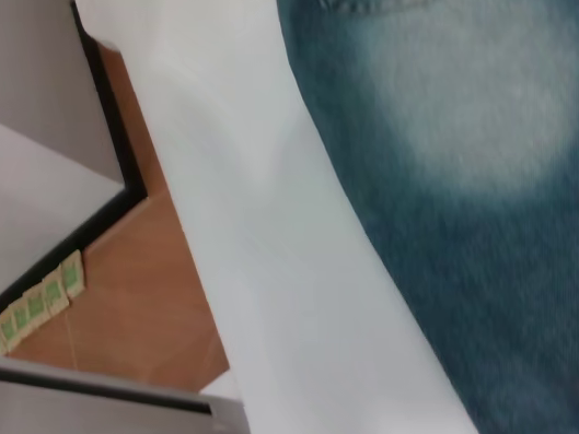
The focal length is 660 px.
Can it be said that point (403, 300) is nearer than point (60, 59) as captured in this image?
Yes

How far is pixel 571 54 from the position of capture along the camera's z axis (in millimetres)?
301

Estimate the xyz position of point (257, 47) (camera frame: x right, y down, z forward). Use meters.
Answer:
(-0.020, -0.106, 0.414)

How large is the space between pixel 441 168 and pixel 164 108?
0.202 metres

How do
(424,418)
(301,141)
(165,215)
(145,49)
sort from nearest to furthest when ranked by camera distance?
(424,418) < (301,141) < (145,49) < (165,215)

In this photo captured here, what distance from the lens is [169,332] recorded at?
134.6 cm

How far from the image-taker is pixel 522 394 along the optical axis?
0.863ft

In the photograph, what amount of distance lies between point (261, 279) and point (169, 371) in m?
1.026

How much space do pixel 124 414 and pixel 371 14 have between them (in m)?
0.434

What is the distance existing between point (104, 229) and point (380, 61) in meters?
1.317

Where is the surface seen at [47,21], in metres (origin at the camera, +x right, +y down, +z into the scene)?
(-0.627, -0.510, 1.764)

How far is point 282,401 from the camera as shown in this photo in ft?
1.038

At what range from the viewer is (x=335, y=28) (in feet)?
1.235

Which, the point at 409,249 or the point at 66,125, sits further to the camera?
the point at 66,125

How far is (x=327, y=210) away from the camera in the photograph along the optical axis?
13.47 inches

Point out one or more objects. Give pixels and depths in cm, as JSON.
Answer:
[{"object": "shorts", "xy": [484, 71], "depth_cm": 32.6}, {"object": "brown floor", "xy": [131, 313], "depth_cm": 142.5}]

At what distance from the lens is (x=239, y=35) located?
427 millimetres

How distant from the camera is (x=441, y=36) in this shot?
1.122 feet
